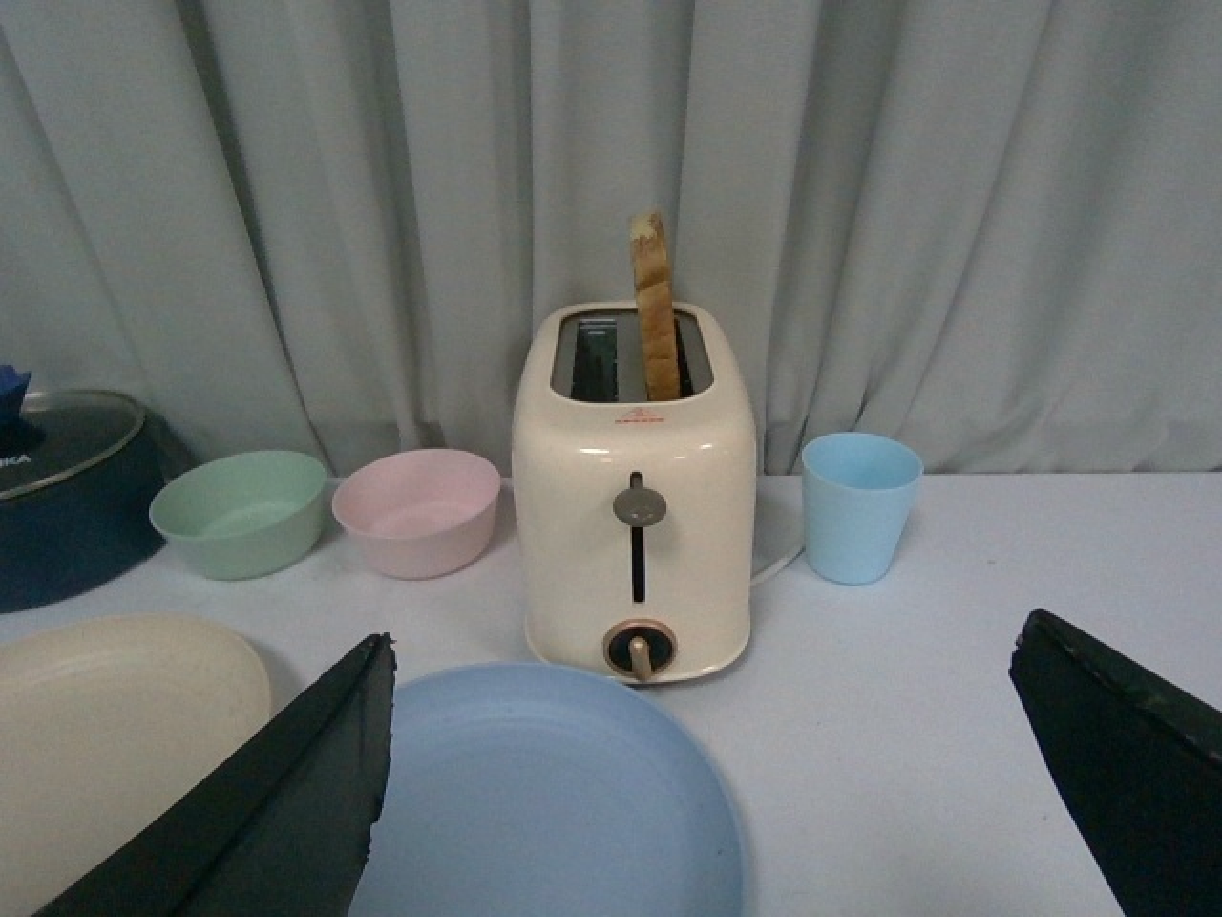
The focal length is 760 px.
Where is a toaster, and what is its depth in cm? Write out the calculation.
Pixel: (634, 488)
Edges: (514, 491), (755, 491)
Apparent span = 755 - 514 = 241 px
Real span ~ 12.4 cm
Distance from the camera = focal length * real span / apparent span = 760 * 12.4 / 241 = 39.1 cm
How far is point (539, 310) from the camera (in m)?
0.548
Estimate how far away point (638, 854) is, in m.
0.346
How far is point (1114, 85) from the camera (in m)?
0.467
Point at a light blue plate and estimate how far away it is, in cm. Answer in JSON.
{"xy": [548, 791], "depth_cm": 37.7}
